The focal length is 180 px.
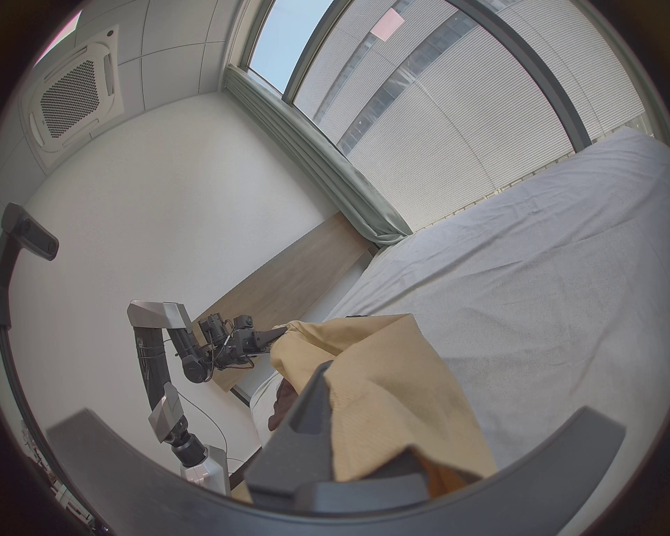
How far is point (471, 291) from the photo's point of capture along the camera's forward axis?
42.0 centimetres

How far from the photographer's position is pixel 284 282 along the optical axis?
1.087 metres

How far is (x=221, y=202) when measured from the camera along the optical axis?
1086mm

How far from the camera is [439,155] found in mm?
930

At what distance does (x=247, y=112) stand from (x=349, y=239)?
1670 millimetres

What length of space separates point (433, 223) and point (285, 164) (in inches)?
51.71

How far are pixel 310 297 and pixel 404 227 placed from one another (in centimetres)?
87.5

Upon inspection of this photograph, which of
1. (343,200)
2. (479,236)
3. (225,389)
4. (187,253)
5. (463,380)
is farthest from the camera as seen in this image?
(343,200)

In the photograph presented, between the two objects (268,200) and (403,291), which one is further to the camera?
(268,200)

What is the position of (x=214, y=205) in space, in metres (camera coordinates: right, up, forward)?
(-0.823, 0.430, 1.058)

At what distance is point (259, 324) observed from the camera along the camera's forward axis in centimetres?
93.7

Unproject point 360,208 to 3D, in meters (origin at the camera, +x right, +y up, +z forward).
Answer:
(0.194, 0.461, 1.340)

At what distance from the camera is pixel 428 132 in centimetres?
88.4

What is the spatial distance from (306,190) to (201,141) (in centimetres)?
101.9

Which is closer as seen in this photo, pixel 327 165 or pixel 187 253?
pixel 187 253

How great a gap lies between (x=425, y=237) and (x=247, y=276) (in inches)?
44.00

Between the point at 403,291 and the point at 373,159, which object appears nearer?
the point at 403,291

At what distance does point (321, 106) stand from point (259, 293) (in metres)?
1.475

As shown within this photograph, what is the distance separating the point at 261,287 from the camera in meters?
1.013

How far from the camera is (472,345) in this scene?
0.300 meters

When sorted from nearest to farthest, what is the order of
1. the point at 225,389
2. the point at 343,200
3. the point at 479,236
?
the point at 479,236, the point at 225,389, the point at 343,200

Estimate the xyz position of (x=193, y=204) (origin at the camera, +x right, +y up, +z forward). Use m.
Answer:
(-0.952, 0.430, 0.984)

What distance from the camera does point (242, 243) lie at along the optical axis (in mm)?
1093
